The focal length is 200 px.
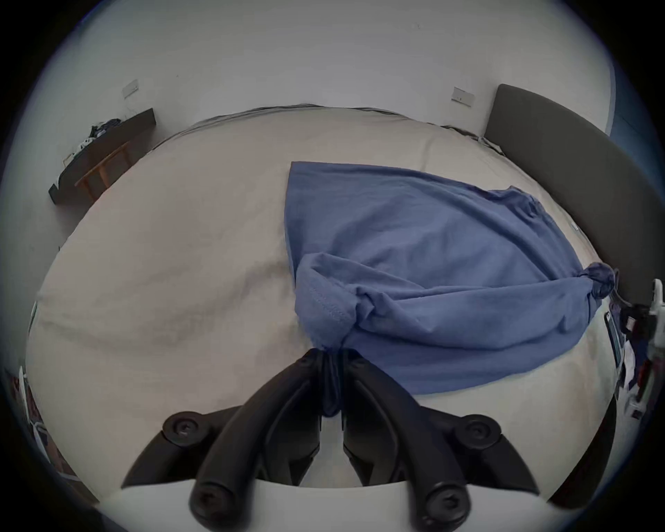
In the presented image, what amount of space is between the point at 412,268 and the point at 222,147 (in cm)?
56.5

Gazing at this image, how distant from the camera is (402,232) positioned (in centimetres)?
21.6

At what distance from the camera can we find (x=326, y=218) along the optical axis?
0.224 m

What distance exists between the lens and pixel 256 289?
0.163 meters

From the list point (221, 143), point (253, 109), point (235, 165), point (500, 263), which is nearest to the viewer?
point (500, 263)

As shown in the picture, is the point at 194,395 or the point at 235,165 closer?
the point at 194,395

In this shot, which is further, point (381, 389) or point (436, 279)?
point (436, 279)

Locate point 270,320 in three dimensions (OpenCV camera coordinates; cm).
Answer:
(-4.9, 4.2, 14.7)

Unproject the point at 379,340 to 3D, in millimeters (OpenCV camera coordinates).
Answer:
(38, 59, 148)

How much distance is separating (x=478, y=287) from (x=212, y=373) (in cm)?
25.2

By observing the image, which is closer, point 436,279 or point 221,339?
point 221,339

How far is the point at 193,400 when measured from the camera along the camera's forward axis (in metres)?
0.099

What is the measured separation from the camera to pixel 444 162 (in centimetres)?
41.7

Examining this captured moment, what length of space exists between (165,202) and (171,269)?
0.618ft

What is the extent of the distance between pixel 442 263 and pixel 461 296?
0.046 meters

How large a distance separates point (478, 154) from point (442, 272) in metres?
0.788

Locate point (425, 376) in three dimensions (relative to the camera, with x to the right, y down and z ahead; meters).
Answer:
(0.077, 0.091, 0.136)

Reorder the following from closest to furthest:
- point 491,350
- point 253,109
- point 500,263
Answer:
point 491,350 → point 500,263 → point 253,109

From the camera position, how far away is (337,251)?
194 millimetres

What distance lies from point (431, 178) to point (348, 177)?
0.520 ft

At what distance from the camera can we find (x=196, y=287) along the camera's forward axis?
15.9 centimetres

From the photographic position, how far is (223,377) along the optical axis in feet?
0.378

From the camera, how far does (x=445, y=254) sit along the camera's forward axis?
202mm
